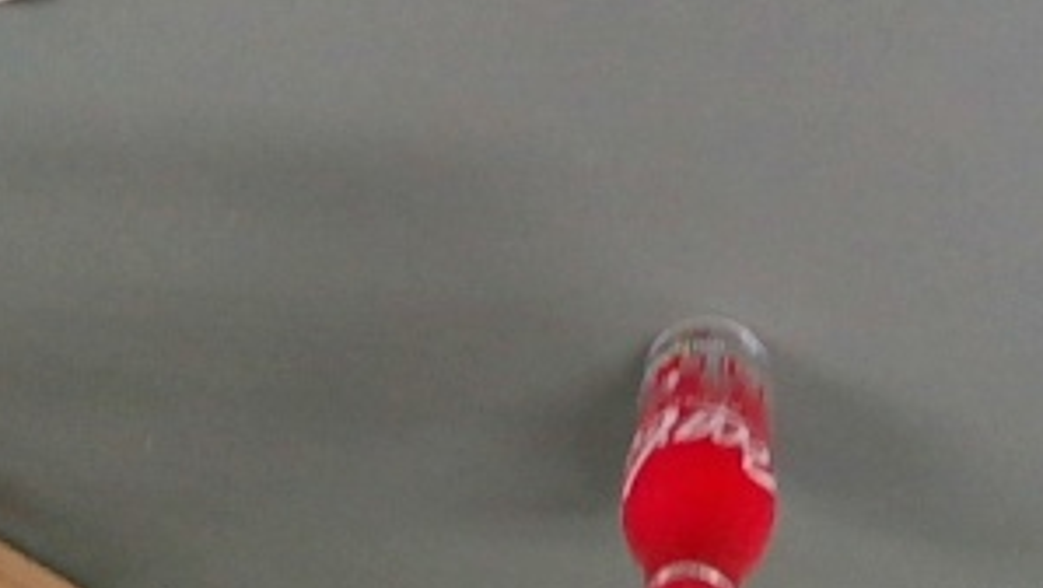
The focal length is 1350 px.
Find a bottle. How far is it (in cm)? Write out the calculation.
Position in the image: (701, 467)
Edge pixels: (624, 502), (775, 502)
Apparent span = 775 - 624 = 151 px
Physical span ≈ 4.8 cm
Depth = focal length · physical span / apparent span = 1350 · 4.8 / 151 = 42.9 cm
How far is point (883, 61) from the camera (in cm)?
51.4
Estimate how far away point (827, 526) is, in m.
0.563
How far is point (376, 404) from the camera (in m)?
0.561
